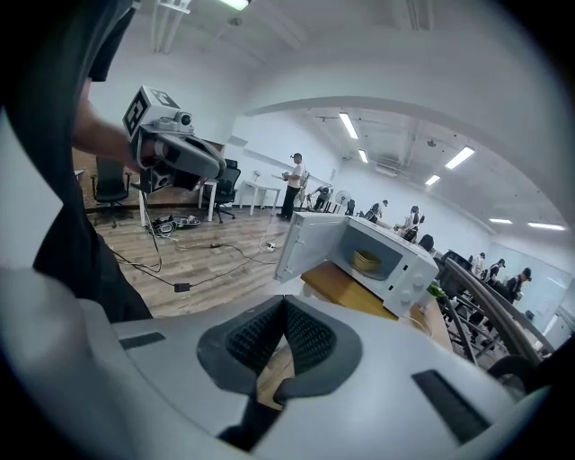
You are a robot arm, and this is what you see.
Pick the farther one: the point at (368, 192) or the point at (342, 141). point at (368, 192)
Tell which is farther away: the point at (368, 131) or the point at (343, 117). point at (368, 131)
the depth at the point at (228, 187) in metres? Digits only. 2.57
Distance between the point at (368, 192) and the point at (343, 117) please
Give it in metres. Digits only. 3.68
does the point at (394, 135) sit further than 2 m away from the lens Yes
